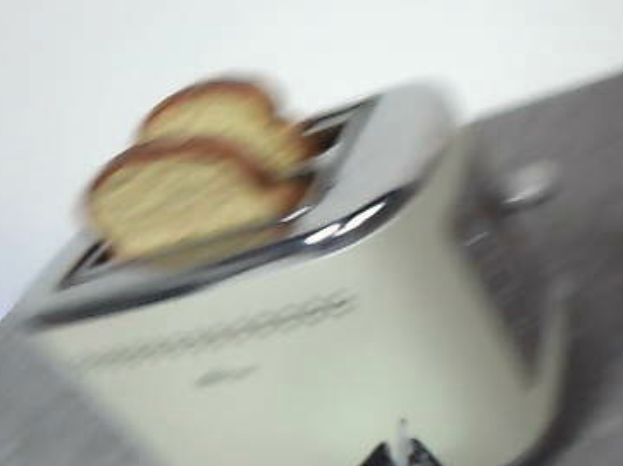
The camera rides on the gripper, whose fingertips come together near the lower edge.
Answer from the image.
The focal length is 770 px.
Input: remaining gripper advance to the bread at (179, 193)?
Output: 23.8 cm
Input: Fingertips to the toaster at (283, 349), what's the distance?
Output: 23.2 cm
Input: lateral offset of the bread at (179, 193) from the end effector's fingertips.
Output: 10.1 cm left
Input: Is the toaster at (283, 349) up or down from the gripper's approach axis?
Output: down
